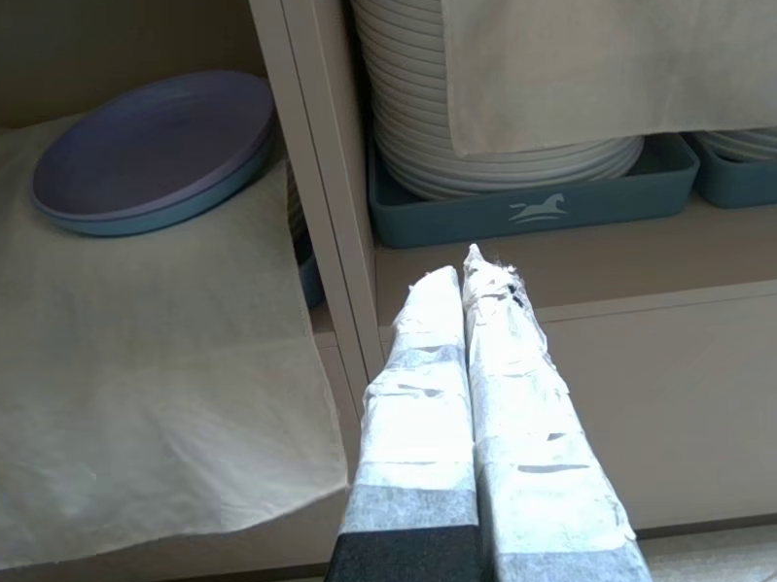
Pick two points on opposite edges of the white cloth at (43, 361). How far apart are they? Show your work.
Actual size ≈ 37.3 cm
Opposite edges: (13, 132), (70, 558)
Apparent size = √((70 - 13)² + (558 - 132)²) = 430 px
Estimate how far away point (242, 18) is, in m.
0.603
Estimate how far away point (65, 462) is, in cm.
47.5
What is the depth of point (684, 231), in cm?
47.9
